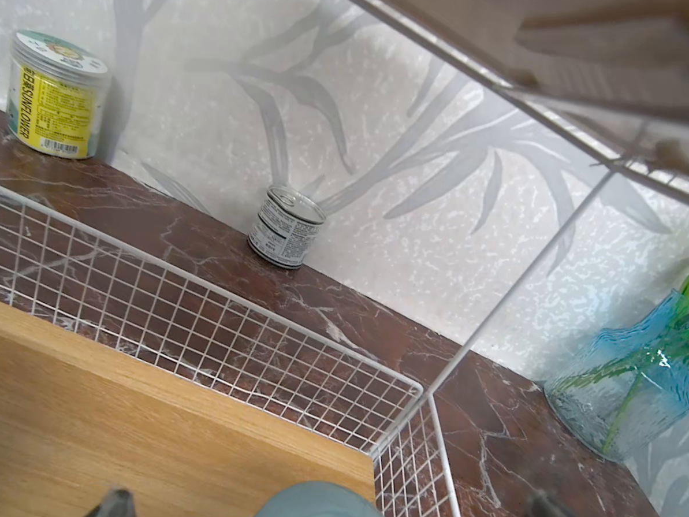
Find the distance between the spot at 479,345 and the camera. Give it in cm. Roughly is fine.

The spot at 479,345 sits about 59 centimetres away.

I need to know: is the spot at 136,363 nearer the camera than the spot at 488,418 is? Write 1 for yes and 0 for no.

1

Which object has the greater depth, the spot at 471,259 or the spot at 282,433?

That's the spot at 471,259.

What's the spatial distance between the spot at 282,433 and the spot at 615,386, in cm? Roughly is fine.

My estimate is 45 centimetres.

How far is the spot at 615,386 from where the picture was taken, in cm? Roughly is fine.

Depth: 50 centimetres.

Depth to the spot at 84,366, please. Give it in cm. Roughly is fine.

It's roughly 22 centimetres from the lens.

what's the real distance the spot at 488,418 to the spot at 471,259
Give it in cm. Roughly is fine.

About 19 centimetres apart.

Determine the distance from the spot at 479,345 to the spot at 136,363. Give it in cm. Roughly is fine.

Estimated: 49 centimetres.

